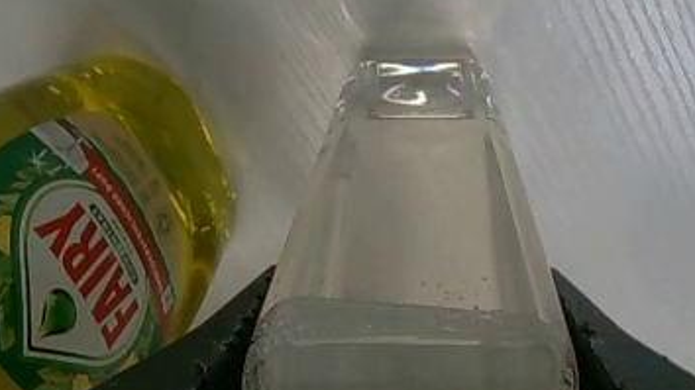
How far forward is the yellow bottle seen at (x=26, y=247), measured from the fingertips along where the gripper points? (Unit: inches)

About 0.6 in, forward only.

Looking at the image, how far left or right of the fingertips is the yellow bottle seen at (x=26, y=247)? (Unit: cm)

8.4 cm to the left to line up with the yellow bottle seen at (x=26, y=247).

